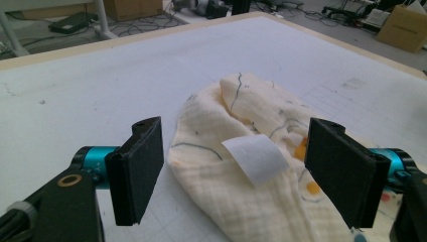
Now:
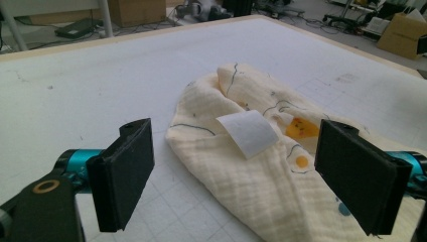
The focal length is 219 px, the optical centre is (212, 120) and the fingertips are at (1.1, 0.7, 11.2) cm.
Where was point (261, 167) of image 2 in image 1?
[271, 196]
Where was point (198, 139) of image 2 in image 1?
[203, 166]
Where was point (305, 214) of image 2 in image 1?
out of view
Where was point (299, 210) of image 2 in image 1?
out of view
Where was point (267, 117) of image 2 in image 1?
[276, 140]
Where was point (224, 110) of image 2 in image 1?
[229, 131]
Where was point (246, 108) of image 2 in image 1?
[252, 127]
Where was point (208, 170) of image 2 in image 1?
[215, 202]
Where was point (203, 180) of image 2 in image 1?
[209, 213]
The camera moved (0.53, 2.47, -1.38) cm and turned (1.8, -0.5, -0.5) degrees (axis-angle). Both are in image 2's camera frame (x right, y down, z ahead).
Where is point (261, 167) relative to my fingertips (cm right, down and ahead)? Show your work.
Match in image 1: (271, 196)
Lens distortion: small
Corrected for the turn = (271, 196) rotated by (-1.8, 0.5, 0.5) degrees = (273, 205)
Disparity in y = 205 - 167 = 38 px
Pixels from centre = 205 - 120 = 85 px
Depth = (focal length * move down - pixels from centre * move ahead) / disparity = (219 * 2.47 - 85 * (-1.38)) / 38 = (540.93 - (-117.3)) / 38 = 658.23 / 38 = 17.3 cm
Right of the camera = (x - centre x) * depth / focal length = (261 - 212) * 17.3 / 219 = 3.9 cm
Down from the camera = (y - centre y) * depth / focal length = (167 - 120) * 17.3 / 219 = 3.7 cm
From the fingertips = (right, down, depth) - fingertips = (3.9, 3.7, 17.3) - (1.1, 0.7, 11.2) = (2.8, 3.0, 6.1) cm
Between the fingers? no
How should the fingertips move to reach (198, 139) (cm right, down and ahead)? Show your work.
Match in image 1: (203, 166)
Lens distortion: small
Corrected for the turn = (203, 166) rotated by (-1.8, 0.5, 0.5) degrees = (204, 173)
Disparity in y = 173 - 139 = 34 px
Pixels from centre = 173 - 120 = 53 px
Depth = (focal length * move down - pixels from centre * move ahead) / disparity = (219 * 2.47 - 53 * (-1.38)) / 34 = (540.93 - (-73.14)) / 34 = 614.07 / 34 = 18.1 cm
Right of the camera = (x - centre x) * depth / focal length = (198 - 212) * 18.1 / 219 = -1.2 cm
Down from the camera = (y - centre y) * depth / focal length = (139 - 120) * 18.1 / 219 = 1.6 cm
From the fingertips = (right, down, depth) - fingertips = (-1.2, 1.6, 18.1) - (1.1, 0.7, 11.2) = (-2.3, 0.9, 6.9) cm
Between the fingers? no
